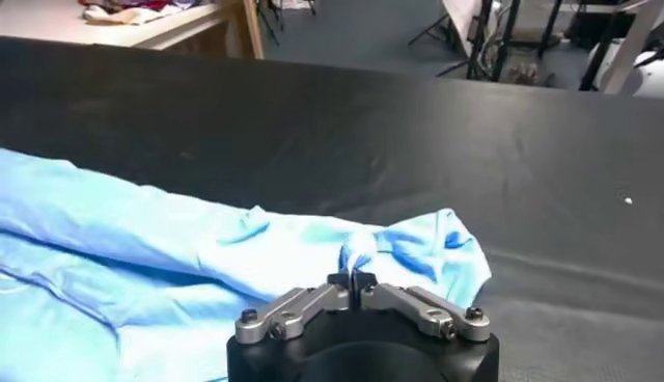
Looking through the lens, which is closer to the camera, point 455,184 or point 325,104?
point 455,184

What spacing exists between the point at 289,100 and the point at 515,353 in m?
0.414

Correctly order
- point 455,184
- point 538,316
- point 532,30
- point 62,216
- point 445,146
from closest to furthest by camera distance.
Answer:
point 538,316 < point 62,216 < point 455,184 < point 445,146 < point 532,30

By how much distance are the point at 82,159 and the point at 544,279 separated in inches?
19.31

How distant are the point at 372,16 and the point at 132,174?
4.109 m

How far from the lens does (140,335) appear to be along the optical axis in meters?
0.247

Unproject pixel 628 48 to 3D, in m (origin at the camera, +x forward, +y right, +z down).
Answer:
(1.241, 1.076, -0.544)

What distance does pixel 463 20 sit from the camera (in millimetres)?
2751

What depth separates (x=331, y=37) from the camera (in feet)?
11.022

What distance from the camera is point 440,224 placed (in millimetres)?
252

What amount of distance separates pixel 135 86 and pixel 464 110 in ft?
1.690

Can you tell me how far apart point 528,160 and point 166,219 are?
0.364 m

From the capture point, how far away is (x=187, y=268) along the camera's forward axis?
243mm

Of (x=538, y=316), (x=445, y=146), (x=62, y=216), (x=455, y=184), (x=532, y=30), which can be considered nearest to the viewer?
(x=538, y=316)

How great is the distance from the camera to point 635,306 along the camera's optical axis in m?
0.239

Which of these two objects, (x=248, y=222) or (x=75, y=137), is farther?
(x=75, y=137)

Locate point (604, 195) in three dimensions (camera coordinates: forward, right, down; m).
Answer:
(0.325, 0.259, -0.001)

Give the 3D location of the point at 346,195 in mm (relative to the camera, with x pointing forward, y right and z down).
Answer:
(339, 12, -1)

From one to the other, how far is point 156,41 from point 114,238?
30.96 inches

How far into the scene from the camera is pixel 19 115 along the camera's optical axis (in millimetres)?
489

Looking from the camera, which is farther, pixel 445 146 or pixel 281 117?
pixel 281 117

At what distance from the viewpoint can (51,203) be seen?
0.928ft

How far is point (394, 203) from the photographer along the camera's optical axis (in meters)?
0.327
